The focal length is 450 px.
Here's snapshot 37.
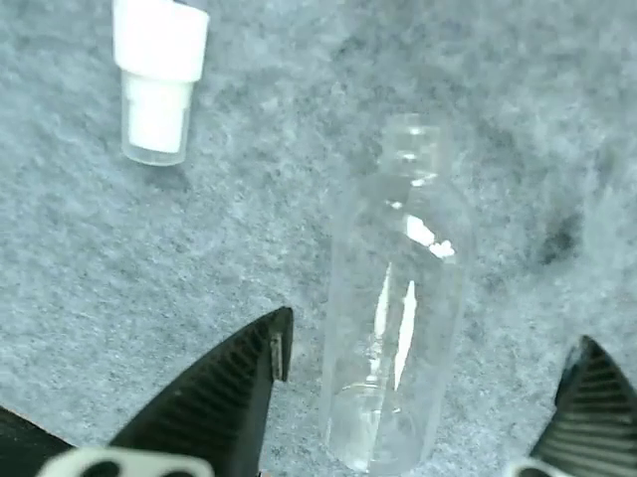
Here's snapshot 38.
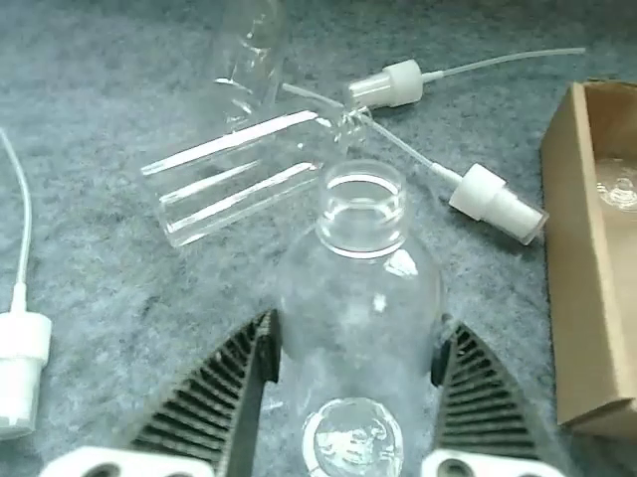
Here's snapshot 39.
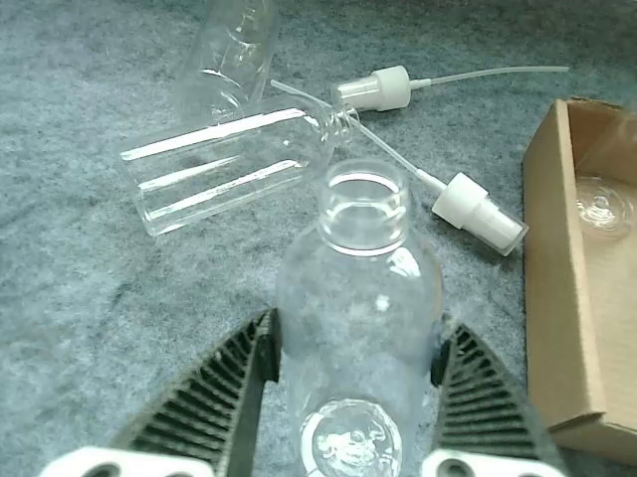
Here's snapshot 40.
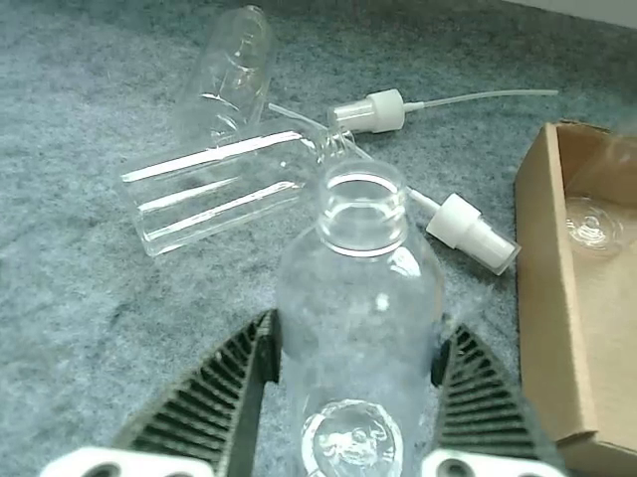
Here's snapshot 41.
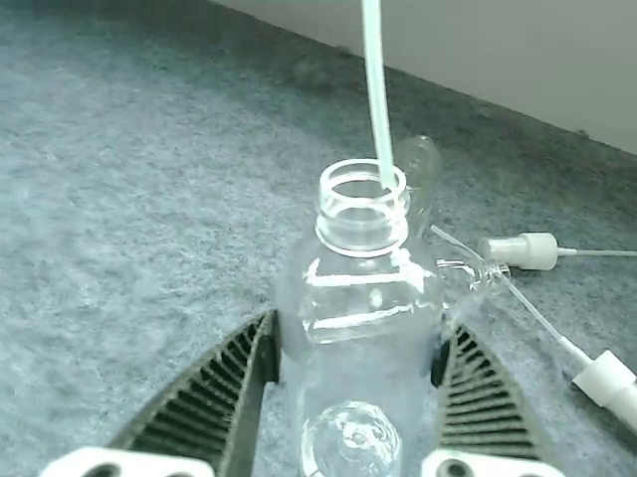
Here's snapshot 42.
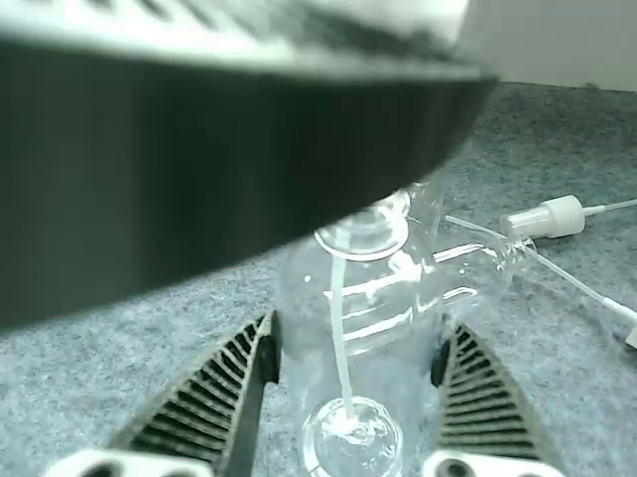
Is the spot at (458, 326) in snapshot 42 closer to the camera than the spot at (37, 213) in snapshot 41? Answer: yes
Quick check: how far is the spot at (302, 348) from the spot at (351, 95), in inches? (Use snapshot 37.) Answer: 4
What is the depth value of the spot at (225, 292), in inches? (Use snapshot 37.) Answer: 6
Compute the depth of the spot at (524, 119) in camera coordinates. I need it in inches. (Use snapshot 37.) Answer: 5
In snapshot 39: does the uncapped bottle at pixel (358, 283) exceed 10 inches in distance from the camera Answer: no
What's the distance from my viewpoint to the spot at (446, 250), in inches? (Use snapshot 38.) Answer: 8
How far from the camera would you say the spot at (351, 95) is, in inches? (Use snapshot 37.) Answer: 5
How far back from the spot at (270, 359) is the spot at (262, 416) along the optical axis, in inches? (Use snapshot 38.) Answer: 2
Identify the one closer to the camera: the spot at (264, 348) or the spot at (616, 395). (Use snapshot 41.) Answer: spot at (264, 348)
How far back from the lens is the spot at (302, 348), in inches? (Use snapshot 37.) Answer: 7
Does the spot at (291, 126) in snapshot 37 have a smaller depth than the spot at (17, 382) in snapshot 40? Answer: yes
